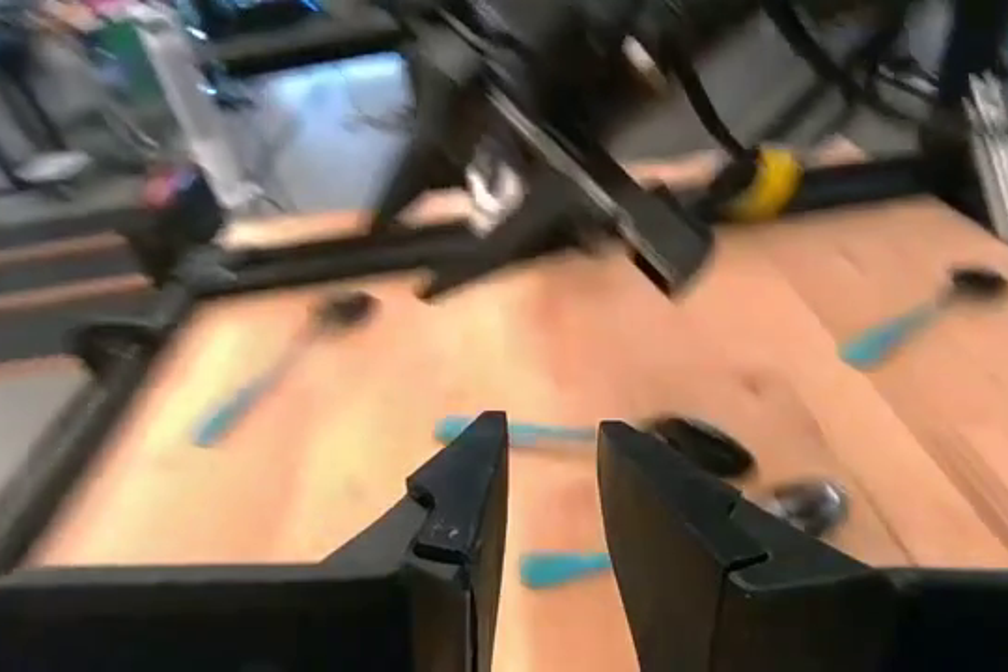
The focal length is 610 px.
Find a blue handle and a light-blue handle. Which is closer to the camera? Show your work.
Blue handle: at (865, 353), depth ≈ 40.9 cm
Light-blue handle: at (549, 568), depth ≈ 31.2 cm
Comparison: 31.2 < 40.9
Closer: light-blue handle
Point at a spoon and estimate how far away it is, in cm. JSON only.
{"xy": [977, 286], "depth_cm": 44.7}
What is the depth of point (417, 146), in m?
0.25
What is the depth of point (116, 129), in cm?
360.1
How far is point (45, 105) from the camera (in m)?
3.50
